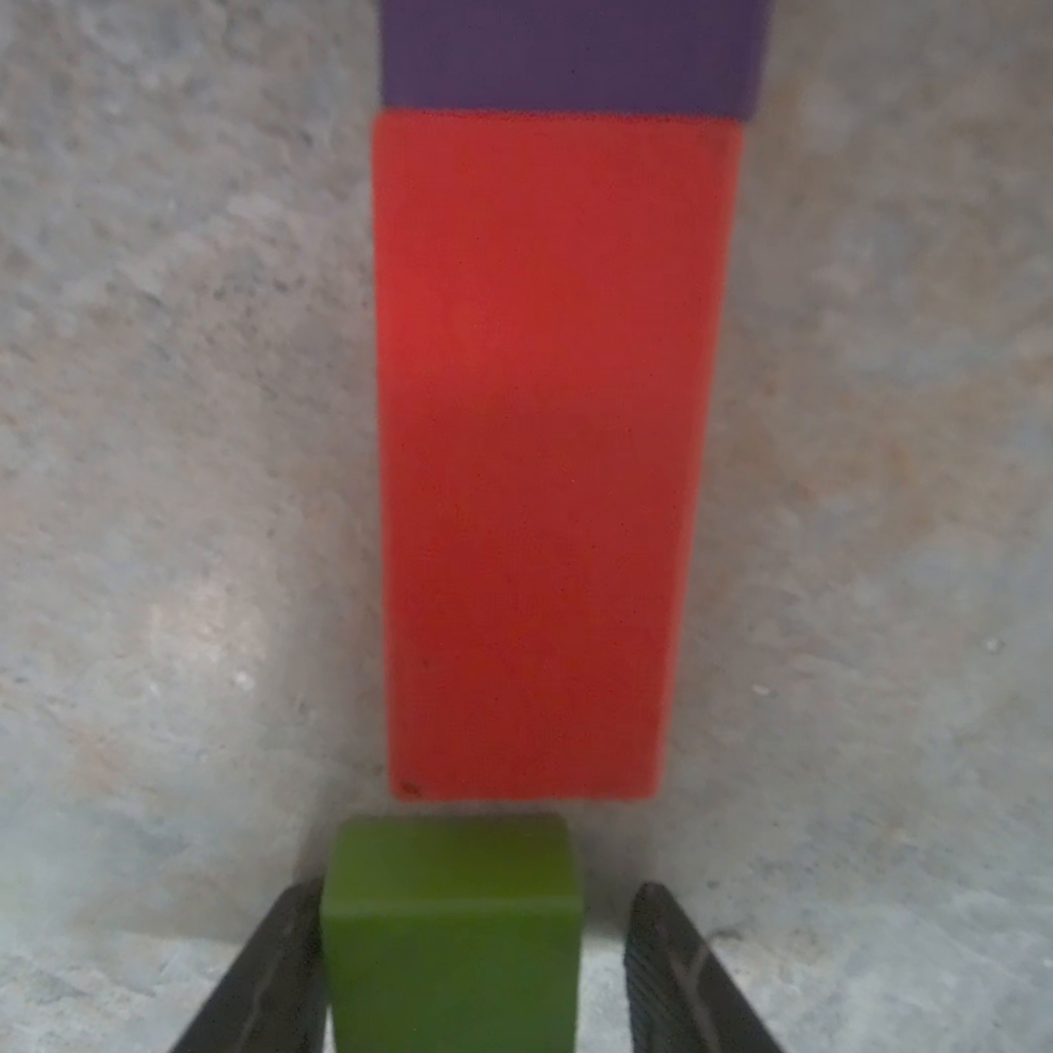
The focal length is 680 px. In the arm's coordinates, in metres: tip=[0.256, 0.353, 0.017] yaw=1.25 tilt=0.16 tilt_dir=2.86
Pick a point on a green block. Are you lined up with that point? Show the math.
Green block: at (451, 904)
Going straight down, the gripper lands at: (480, 907)
Offset right in the image ~ -0.003 m
Offset up in the image ~ 0.013 m
Image right, in the arm's axes = (cos(yaw), sin(yaw)) = (cos(1.25), sin(1.25)) = (0.315, 0.949)
Image up, in the arm's axes = (-sin(yaw), cos(yaw)) = (-0.949, 0.315)
Move = offset right * image right + offset up * image up = -0.003 * (0.315, 0.949) + 0.013 * (-0.949, 0.315) = (-0.013, 0.001) m
Target = tip + move = (0.256, 0.353) + (-0.013, 0.001) = (0.243, 0.354) m
Distance to move = sqrt((-0.013)**2 + 0.001**2) = 0.013 m
Lined up (within 0.02 m)? 0.013 < 0.02, so yes
